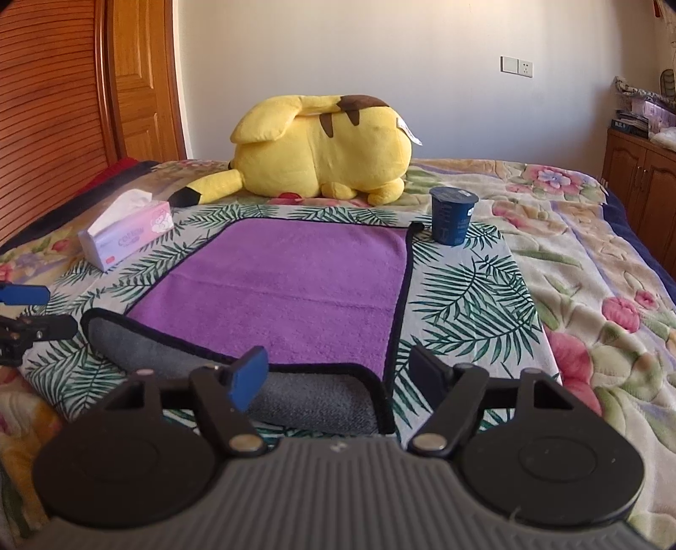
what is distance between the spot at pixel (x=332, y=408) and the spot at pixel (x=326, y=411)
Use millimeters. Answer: 5 millimeters
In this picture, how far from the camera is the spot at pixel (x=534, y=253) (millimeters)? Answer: 415 millimeters
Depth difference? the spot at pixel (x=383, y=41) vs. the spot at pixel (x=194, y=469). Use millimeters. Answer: 1135 millimeters
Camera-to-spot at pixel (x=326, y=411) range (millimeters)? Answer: 178 millimeters
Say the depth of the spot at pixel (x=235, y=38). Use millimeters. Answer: 1288 millimeters
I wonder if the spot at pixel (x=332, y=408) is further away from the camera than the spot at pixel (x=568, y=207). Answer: no
